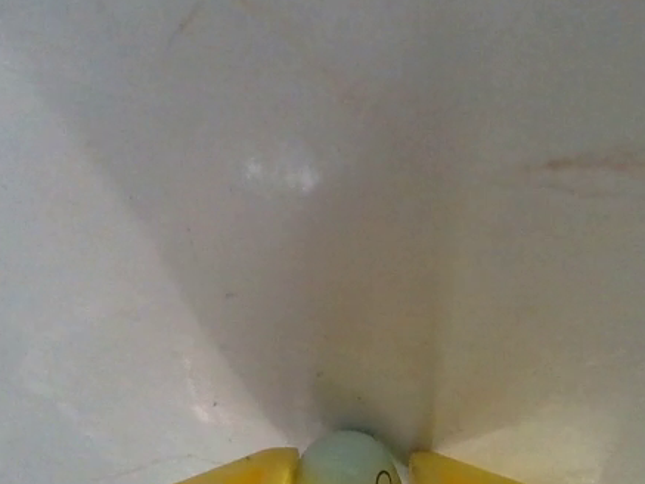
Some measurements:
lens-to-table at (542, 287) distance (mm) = 63
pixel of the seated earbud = Seated earbud not found.
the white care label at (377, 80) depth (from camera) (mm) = Not visible.
